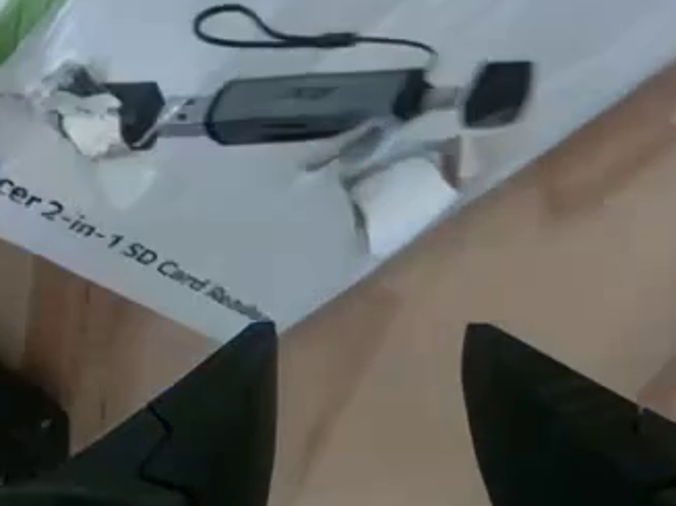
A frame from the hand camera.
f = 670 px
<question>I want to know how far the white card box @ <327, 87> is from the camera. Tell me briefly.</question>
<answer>The depth of the white card box @ <327, 87> is 5.2 inches.</answer>
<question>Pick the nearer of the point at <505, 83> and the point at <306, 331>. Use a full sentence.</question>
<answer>Between the point at <505, 83> and the point at <306, 331>, the one closer to the camera is the point at <505, 83>.</answer>
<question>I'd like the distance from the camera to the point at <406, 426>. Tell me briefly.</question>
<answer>The depth of the point at <406, 426> is 9.4 inches.</answer>
